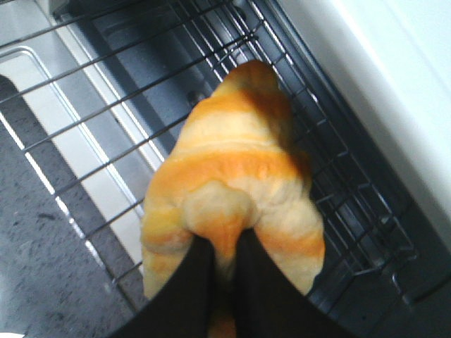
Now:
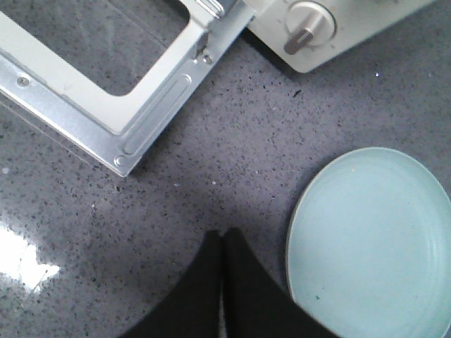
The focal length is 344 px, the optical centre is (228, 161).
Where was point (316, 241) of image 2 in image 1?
out of view
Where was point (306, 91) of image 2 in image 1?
out of view
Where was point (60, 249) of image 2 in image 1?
out of view
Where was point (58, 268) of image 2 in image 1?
out of view
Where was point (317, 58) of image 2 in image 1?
out of view
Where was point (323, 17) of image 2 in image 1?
out of view
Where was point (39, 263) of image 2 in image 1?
out of view
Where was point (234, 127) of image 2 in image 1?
out of view
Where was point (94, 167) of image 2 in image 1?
out of view
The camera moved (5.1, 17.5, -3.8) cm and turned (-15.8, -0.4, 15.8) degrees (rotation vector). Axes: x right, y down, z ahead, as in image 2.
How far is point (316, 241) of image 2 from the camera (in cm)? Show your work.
Match in image 1: out of view, so can't triangulate
Estimated depth ~ 31.2 cm
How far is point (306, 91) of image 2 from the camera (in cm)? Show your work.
Match in image 1: out of view, so can't triangulate
Estimated depth ~ 33.4 cm
